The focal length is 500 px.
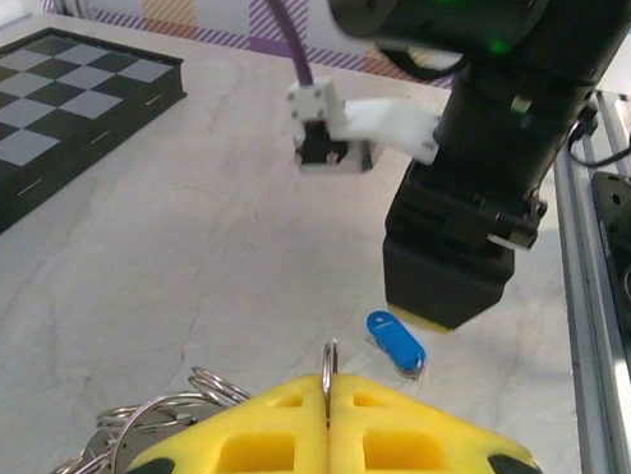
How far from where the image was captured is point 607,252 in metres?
0.400

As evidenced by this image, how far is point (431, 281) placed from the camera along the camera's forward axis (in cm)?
24.1

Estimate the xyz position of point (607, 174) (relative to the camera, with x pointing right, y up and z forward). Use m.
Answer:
(0.283, 0.061, 0.475)

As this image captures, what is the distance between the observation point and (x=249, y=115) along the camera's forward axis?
531 mm

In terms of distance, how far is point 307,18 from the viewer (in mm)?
687

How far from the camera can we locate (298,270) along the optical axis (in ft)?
1.216

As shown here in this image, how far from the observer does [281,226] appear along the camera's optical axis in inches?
15.93

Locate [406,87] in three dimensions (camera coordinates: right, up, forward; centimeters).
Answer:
(11.2, 18.4, 60.6)

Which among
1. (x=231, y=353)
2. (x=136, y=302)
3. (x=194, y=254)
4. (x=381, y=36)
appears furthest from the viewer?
(x=194, y=254)

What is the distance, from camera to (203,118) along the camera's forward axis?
520mm

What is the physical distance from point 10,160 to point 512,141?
0.360 m

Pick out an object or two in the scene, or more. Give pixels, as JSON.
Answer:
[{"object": "chain", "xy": [155, 435]}, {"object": "keyring", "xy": [328, 355]}]

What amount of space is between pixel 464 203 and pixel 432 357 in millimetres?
144

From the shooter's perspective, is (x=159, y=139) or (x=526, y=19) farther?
(x=159, y=139)

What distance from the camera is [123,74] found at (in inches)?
19.54

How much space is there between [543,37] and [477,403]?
21.0 centimetres

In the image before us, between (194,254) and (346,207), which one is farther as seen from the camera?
(346,207)

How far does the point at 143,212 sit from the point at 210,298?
0.109 m
